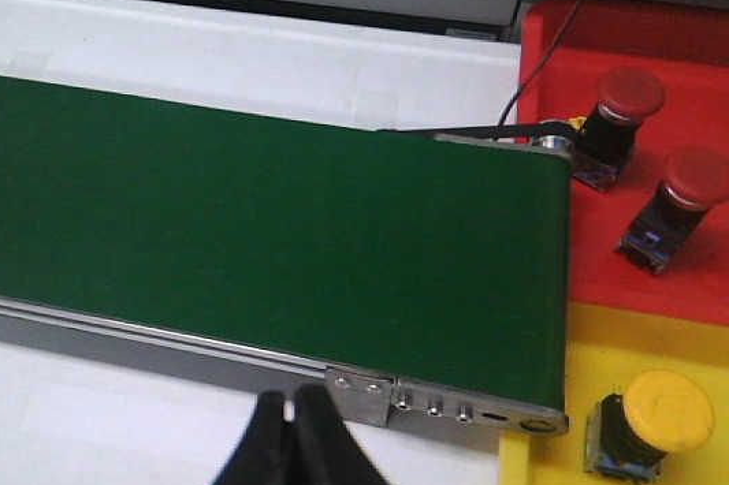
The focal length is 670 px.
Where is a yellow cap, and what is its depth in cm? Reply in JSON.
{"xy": [669, 411], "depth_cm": 29.7}
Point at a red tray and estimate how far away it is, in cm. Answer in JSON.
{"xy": [676, 41], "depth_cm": 48.8}
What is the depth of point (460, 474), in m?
0.36
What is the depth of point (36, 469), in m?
0.38
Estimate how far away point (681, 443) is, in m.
0.29
